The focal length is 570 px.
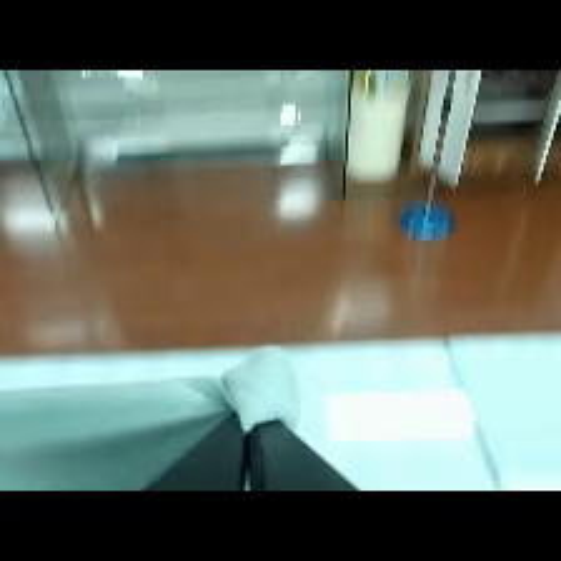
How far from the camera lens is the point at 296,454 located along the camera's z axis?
153mm
